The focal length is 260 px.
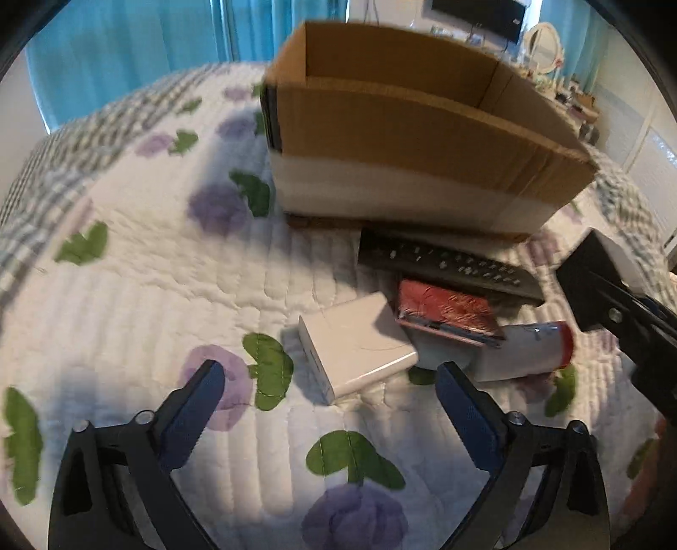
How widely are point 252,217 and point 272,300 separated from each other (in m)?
0.06

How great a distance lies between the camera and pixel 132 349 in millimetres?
103

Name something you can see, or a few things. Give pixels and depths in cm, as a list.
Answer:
- glossy white box [360, 342]: 13.2 cm

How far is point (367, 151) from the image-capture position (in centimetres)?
11.2

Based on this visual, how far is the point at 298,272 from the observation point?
6.49 inches

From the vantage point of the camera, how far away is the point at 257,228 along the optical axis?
165mm

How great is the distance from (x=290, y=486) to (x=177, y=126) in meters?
0.31

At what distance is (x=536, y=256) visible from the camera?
17.8 cm

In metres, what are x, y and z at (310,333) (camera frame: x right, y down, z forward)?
(-0.009, 0.022, 0.132)

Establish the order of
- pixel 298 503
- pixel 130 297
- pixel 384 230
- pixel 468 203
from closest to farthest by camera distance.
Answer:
pixel 298 503, pixel 130 297, pixel 468 203, pixel 384 230

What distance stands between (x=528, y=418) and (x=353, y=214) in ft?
0.61

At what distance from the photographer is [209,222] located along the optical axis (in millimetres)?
151

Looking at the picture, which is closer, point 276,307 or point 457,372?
point 457,372

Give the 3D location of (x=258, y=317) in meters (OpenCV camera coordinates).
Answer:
(-0.041, 0.017, 0.150)

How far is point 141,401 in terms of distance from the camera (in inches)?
3.67

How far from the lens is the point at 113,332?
98 millimetres

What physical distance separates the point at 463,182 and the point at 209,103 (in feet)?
0.96

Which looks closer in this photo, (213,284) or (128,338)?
(128,338)
